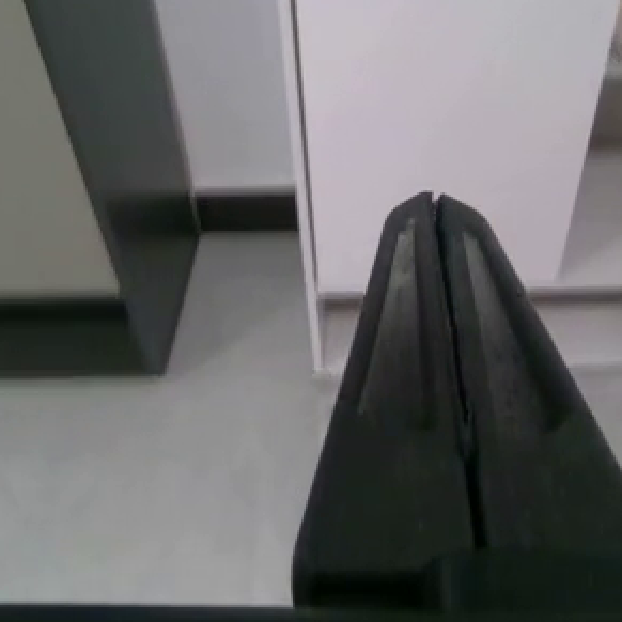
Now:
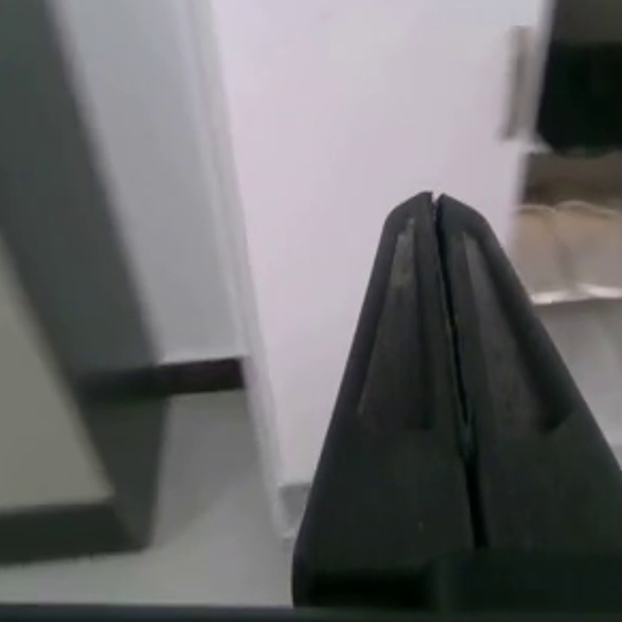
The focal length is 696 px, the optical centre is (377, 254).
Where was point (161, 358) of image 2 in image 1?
[195, 181]
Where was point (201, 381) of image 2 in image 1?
[240, 219]
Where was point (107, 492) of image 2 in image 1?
[119, 284]
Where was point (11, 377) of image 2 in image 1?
[6, 90]
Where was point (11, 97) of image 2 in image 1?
out of view
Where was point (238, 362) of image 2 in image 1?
[282, 197]
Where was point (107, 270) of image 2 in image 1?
[136, 34]
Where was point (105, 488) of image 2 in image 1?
[117, 277]
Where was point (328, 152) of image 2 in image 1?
out of view
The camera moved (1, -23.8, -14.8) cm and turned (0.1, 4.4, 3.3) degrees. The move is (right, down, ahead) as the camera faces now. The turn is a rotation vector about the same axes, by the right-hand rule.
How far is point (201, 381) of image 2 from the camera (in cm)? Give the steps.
In image 1: (240, 219)
Lens distortion: small
Corrected for the turn = (240, 219) rotated by (-0.1, -4.4, -3.3) degrees = (182, 229)
Parallax in y = 229 − 381 = -152 px
Pixels from centre = 229 − 254 = -25 px
Depth = (focal length × move down − pixels from centre × move ahead) ÷ parallax = (696 × (-23.8) − (-25) × (-14.8)) ÷ (-152) = (-16564.8 − 370) ÷ (-152) = -16934.8 ÷ (-152) = 111.4 cm
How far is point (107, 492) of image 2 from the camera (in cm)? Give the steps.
In image 1: (119, 284)
Lens distortion: small
Corrected for the turn = (119, 284) rotated by (-0.1, -4.4, -3.3) degrees = (59, 303)
Parallax in y = 303 − 492 = -189 px
Pixels from centre = 303 − 254 = 49 px
Depth = (focal length × move down − pixels from centre × move ahead) ÷ parallax = (696 × (-23.8) − 49 × (-14.8)) ÷ (-189) = (-16564.8 − (-725.2)) ÷ (-189) = -15839.6 ÷ (-189) = 83.8 cm
